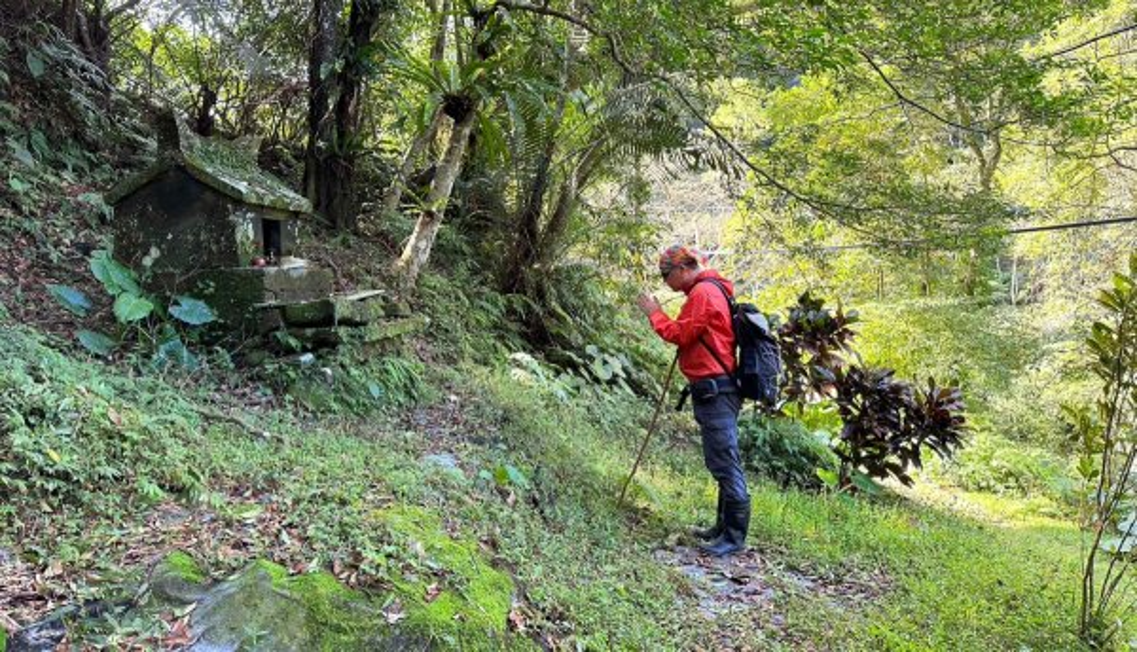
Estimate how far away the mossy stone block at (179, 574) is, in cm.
222.1
